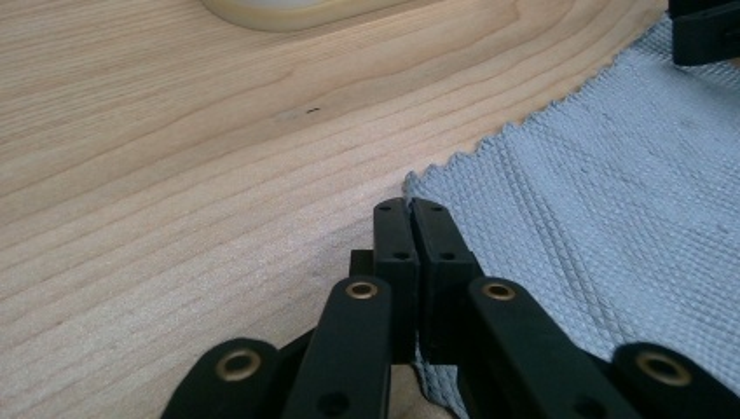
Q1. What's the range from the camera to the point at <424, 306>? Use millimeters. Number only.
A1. 79

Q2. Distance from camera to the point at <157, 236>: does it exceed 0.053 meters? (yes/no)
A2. Yes.

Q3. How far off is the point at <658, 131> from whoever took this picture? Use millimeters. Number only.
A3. 163

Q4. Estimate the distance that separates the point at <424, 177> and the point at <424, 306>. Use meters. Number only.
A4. 0.061

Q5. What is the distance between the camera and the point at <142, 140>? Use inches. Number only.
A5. 4.8

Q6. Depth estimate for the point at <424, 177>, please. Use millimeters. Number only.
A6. 131

